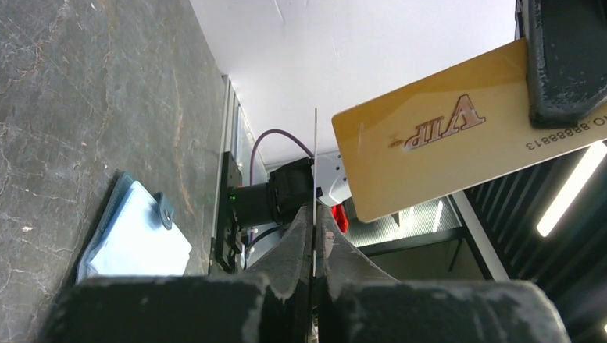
farther one between the spot at x=453, y=131 and the spot at x=54, y=9:
the spot at x=54, y=9
depth to the spot at x=156, y=200:
29.6 cm
lens-to-spot at x=398, y=75 distance:
73.6 cm
